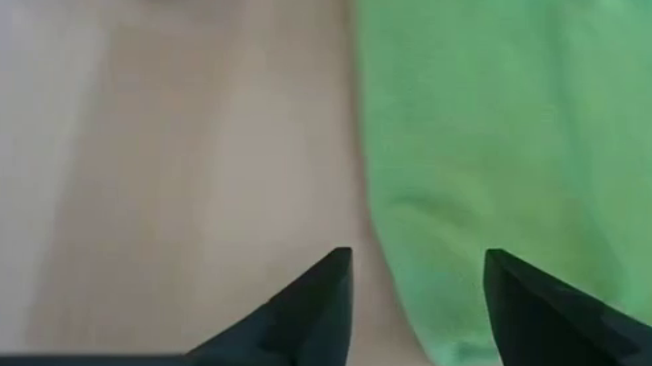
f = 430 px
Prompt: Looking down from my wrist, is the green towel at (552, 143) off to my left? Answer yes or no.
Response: no

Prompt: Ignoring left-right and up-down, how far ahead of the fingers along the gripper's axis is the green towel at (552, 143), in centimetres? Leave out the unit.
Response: 10.4

